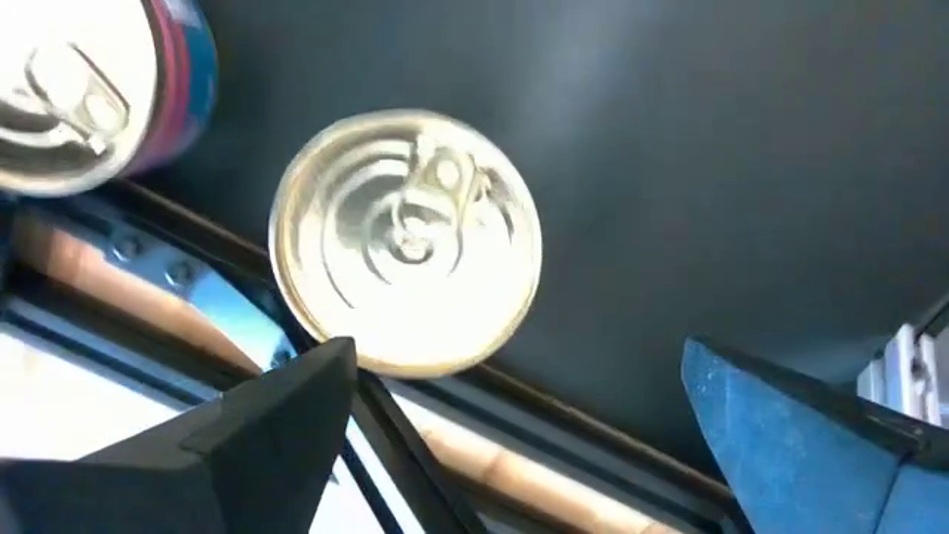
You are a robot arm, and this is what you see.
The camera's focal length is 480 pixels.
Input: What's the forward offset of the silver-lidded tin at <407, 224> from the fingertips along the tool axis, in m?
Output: It's 0.052 metres.
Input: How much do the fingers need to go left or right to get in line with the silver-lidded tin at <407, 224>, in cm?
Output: For the silver-lidded tin at <407, 224>: 3.3 centimetres to the left.
